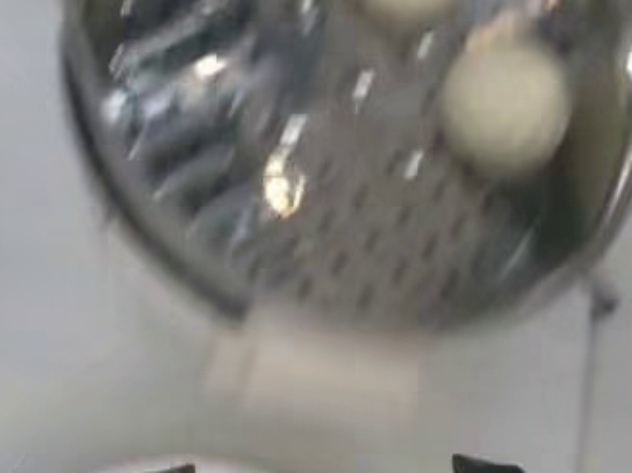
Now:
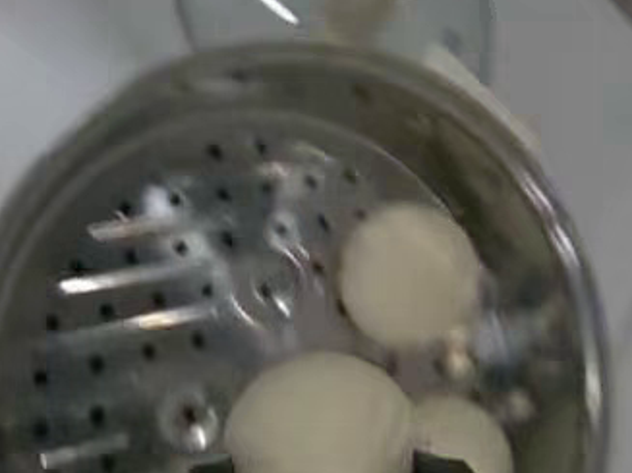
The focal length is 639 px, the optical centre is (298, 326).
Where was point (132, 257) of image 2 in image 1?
[166, 9]
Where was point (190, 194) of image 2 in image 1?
out of view
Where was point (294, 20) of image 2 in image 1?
out of view
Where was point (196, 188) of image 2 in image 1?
out of view
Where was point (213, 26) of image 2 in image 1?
out of view
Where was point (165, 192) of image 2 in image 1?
out of view
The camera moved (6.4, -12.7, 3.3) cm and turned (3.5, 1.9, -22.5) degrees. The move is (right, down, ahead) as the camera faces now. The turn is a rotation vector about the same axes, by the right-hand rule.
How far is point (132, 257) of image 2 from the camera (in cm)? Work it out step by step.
Same point in image 1: (166, 9)
Lens distortion: small
Corrected for the turn = (166, 9) rotated by (-3.5, -1.9, 22.5) degrees = (270, 25)
Parallax in y = 25 − 257 = -232 px
Pixels from centre = 25 − 326 = -301 px
Depth = (focal length × move down − pixels from centre × move ahead) ÷ parallax = (639 × (-12.7) − (-301) × 3.3) ÷ (-232) = (-8115.3 − (-993.3)) ÷ (-232) = -7122 ÷ (-232) = 30.7 cm
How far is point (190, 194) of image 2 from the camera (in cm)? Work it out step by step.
Same point in image 1: out of view, so can't triangulate
Depth ≈ 31.3 cm
